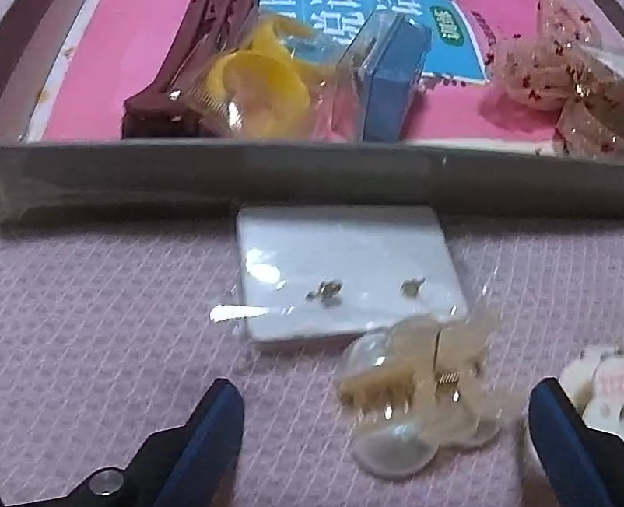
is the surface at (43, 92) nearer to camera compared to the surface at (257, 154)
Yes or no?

No.

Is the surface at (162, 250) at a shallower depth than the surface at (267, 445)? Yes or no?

No.

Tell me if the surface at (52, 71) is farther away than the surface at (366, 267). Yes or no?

Yes.

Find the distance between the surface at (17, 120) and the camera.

149 mm.

